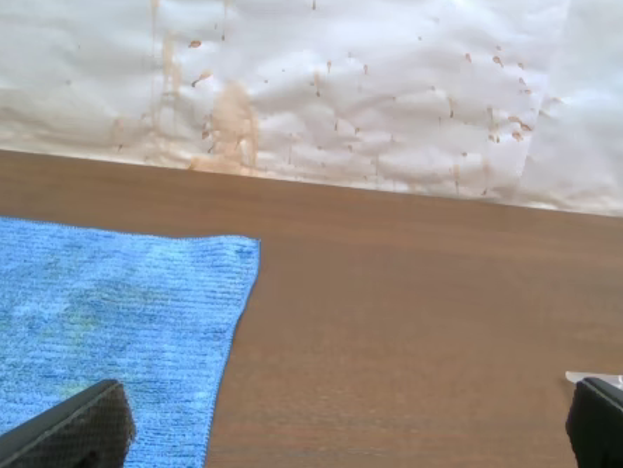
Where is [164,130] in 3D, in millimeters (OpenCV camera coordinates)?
(-189, -135, 603)

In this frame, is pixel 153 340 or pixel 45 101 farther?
pixel 45 101

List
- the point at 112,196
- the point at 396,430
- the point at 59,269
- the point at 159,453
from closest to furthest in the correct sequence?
the point at 159,453
the point at 396,430
the point at 59,269
the point at 112,196

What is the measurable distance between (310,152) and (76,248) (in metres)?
0.30

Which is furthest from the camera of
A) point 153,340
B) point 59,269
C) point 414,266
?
point 414,266

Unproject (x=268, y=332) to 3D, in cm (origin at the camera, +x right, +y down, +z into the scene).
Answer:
(-3.3, 7.7, 35.9)

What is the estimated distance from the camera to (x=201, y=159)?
0.62 m

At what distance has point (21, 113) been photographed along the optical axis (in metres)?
0.60

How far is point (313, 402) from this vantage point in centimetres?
30.4

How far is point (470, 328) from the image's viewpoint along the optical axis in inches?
15.18

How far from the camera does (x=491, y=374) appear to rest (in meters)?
0.34

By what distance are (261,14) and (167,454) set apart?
471 millimetres

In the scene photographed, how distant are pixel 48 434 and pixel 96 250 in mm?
386

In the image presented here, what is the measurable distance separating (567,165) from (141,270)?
547 mm

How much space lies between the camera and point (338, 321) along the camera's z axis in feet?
1.24

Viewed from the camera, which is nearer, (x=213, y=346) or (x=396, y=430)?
(x=396, y=430)

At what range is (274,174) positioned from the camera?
626 millimetres

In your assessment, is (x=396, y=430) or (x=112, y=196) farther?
(x=112, y=196)

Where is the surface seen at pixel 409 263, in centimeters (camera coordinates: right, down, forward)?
(10.2, 3.1, 46.7)

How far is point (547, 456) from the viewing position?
280mm

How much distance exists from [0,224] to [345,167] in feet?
1.28

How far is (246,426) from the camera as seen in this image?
0.28 meters

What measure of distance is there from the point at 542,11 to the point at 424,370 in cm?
44.6
